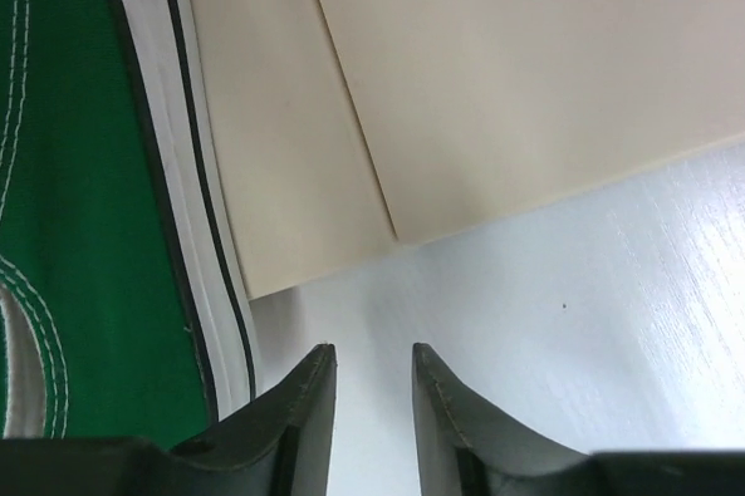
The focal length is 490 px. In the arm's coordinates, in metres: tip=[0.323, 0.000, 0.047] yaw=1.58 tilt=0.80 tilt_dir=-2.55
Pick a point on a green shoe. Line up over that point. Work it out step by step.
Green shoe: at (106, 325)
Where the gripper would land: (414, 331)
Gap right in the picture ≈ -0.058 m
Gap up in the picture ≈ 0.014 m
Picture right, in the arm's axes = (cos(yaw), sin(yaw)) = (cos(1.58), sin(1.58)) = (-0.009, 1.000)
Picture up, in the arm's axes = (-sin(yaw), cos(yaw)) = (-1.000, -0.009)
Move = gap right * picture right + gap up * picture up = -0.058 * (-0.009, 1.000) + 0.014 * (-1.000, -0.009) = (-0.013, -0.058) m
New position = tip + move = (0.323, 0.000) + (-0.013, -0.058) = (0.310, -0.058) m
Distance to move = sqrt((-0.013)^2 + (-0.058)^2) = 0.059 m
Already lined up (within 0.02 m)? 0.059 >= 0.02, so no
